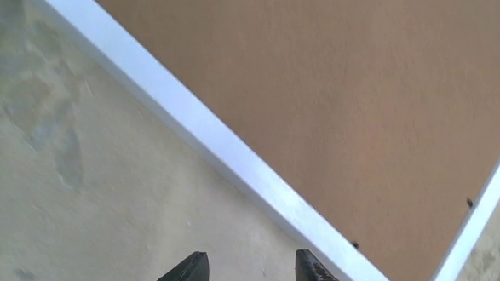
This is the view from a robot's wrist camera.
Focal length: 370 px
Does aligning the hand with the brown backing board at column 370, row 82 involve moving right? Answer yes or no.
Yes.
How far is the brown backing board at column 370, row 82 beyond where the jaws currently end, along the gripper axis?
Around 17.0cm.
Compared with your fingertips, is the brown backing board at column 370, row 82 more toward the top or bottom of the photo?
Top.
